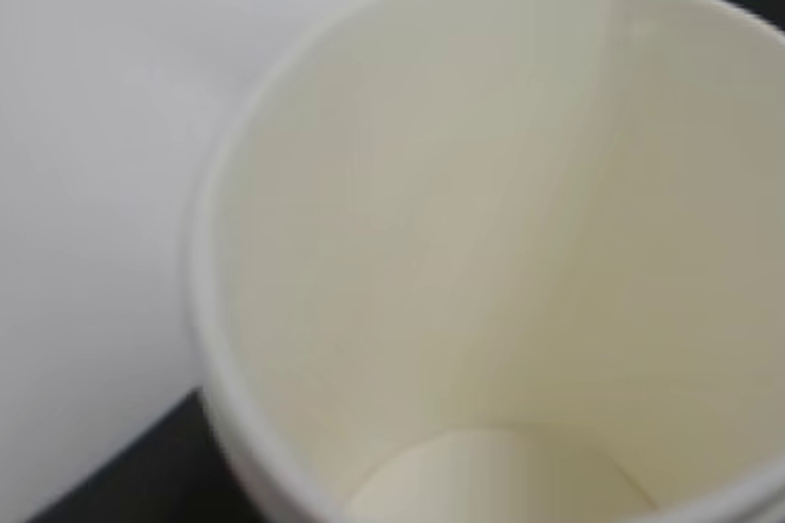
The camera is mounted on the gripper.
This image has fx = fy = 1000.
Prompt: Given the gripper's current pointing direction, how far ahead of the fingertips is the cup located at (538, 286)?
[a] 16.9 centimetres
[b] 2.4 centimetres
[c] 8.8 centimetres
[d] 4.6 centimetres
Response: [b]

